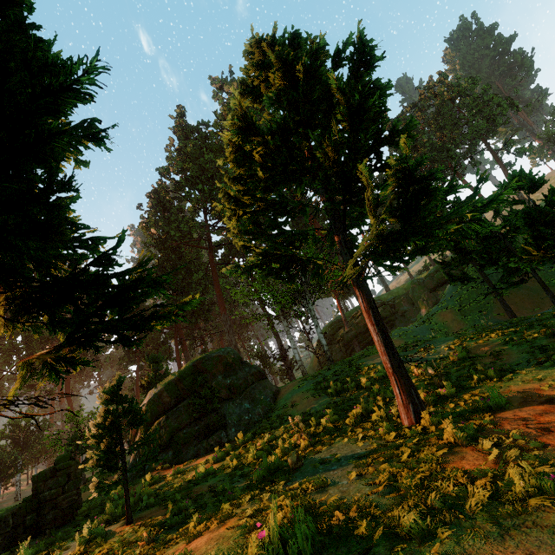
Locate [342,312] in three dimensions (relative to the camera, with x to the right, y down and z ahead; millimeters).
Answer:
(10123, 5430, 42906)

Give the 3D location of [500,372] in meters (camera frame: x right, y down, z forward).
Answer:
(7.07, 3.00, 8.78)

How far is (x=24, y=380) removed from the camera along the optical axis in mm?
2107

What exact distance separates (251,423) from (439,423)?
10.4 meters

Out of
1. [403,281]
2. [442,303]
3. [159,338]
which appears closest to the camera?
[442,303]

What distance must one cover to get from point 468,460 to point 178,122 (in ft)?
164

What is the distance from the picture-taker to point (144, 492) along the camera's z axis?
9.32m

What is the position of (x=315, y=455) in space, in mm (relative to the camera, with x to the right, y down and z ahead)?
(884, 4174, 6500)

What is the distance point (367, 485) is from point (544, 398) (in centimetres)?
515

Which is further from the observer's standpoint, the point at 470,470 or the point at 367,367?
the point at 367,367

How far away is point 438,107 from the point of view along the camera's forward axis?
53.2 metres

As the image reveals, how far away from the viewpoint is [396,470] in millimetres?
4145

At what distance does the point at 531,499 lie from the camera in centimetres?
265

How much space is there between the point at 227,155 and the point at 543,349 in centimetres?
1211

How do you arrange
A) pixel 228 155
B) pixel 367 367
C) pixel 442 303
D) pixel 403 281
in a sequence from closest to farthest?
pixel 228 155
pixel 367 367
pixel 442 303
pixel 403 281

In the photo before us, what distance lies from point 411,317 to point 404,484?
39.8m

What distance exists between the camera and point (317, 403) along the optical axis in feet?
40.0

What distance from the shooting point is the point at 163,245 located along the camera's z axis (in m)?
37.8

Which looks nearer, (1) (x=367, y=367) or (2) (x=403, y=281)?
(1) (x=367, y=367)

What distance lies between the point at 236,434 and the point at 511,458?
12443 millimetres

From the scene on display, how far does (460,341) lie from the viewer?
13109 millimetres

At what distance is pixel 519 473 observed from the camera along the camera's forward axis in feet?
10.3

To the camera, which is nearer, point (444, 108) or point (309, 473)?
point (309, 473)
